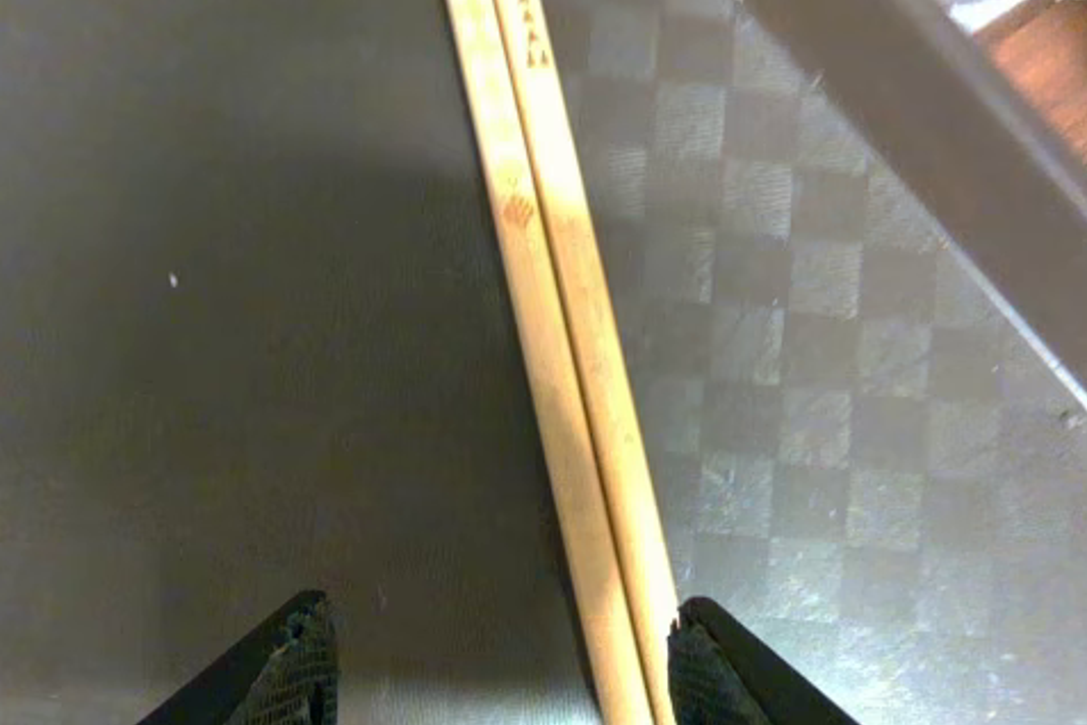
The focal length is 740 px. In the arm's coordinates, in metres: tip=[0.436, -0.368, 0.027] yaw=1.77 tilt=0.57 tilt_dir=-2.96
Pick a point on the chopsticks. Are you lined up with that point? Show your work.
Chopsticks: pixel (554, 370)
Where the gripper would land: (496, 593)
Error right in the image ≈ 0.009 m
Error up in the image ≈ 0.037 m
Image right, in the arm's axes = (cos(yaw), sin(yaw)) = (cos(1.77), sin(1.77)) = (-0.198, 0.980)
Image up, in the arm's axes = (-sin(yaw), cos(yaw)) = (-0.980, -0.198)
Move = error right × image right + error up × image up = 0.009 × (-0.198, 0.980) + 0.037 × (-0.980, -0.198) = (-0.038, 0.001) m
Goal = tip + move = (0.436, -0.368) + (-0.038, 0.001) = (0.398, -0.367) m
Length of the move = √((-0.038)² + 0.001²) = 0.038 m
Lined up (within 0.02 m)? 0.038 ≥ 0.02, so no
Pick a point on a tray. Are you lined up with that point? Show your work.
Tray: pixel (112, 302)
Where the gripper would land: (496, 593)
Error right in the image ≈ -0.066 m
Error up in the image ≈ 0.048 m
Image right, in the arm's axes = (cos(yaw), sin(yaw)) = (cos(1.77), sin(1.77)) = (-0.198, 0.980)
Image up, in the arm's axes = (-sin(yaw), cos(yaw)) = (-0.980, -0.198)
Move = error right × image right + error up × image up = -0.066 × (-0.198, 0.980) + 0.048 × (-0.980, -0.198) = (-0.034, -0.074) m
Goal = tip + move = (0.436, -0.368) + (-0.034, -0.074) = (0.402, -0.442) m
Length of the move = √((-0.034)² + (-0.074)²) = 0.081 m
Lined up (within 0.02 m)? 0.081 ≥ 0.02, so no
